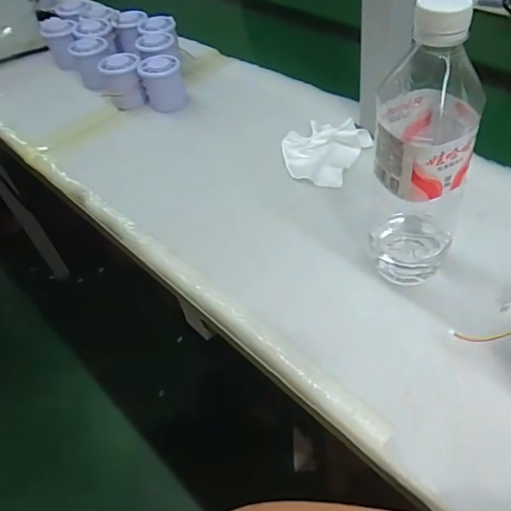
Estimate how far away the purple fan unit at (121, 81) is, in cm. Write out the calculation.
Opposite edges: (116, 53), (127, 109)
Physical size ≈ 8.0 cm
Size in the image = √((127 − 116)² + (109 − 53)²) = 57 px
Focal length ≈ 480 px
Depth = focal length × physical size ÷ size in the image = 480 × 8.0 ÷ 57 = 67.4 cm
